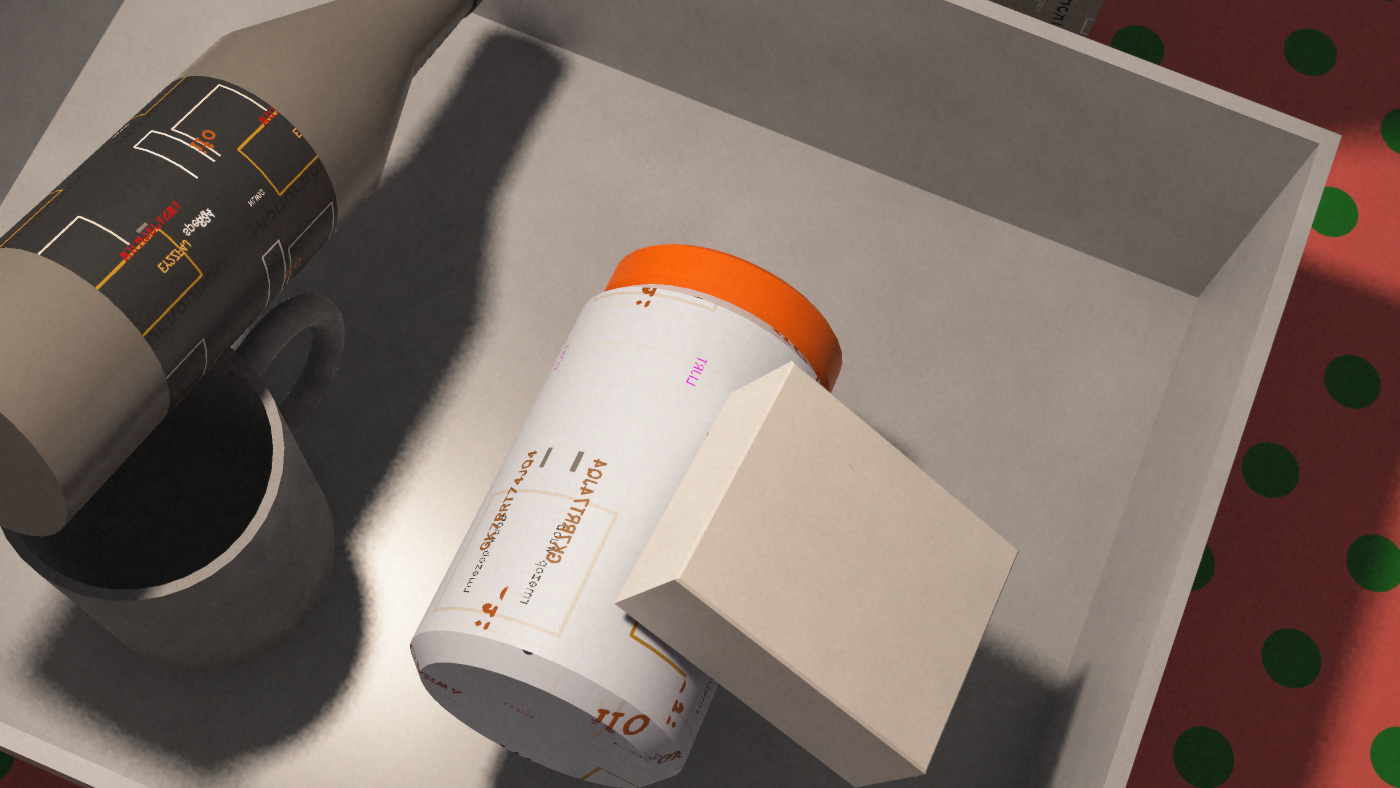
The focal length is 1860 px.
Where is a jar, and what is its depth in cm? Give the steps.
Location: (595, 513)
Edges: (521, 755), (764, 269)
Apparent span = sqrt((764 - 521)^2 + (755 - 269)^2) = 543 px
Physical span: about 15.3 cm
Depth = focal length * physical span / apparent span = 1860 * 15.3 / 543 = 52.4 cm
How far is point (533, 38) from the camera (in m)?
0.664
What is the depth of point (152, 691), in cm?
58.2
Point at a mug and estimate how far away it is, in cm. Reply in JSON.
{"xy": [207, 510], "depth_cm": 59.8}
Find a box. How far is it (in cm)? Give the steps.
Location: (822, 579)
Edges: (688, 471), (963, 680)
Apparent span = sqrt((963 - 688)^2 + (680 - 471)^2) = 345 px
Physical span: about 8.9 cm
Depth = focal length * physical span / apparent span = 1860 * 8.9 / 345 = 48.0 cm
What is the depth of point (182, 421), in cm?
58.8
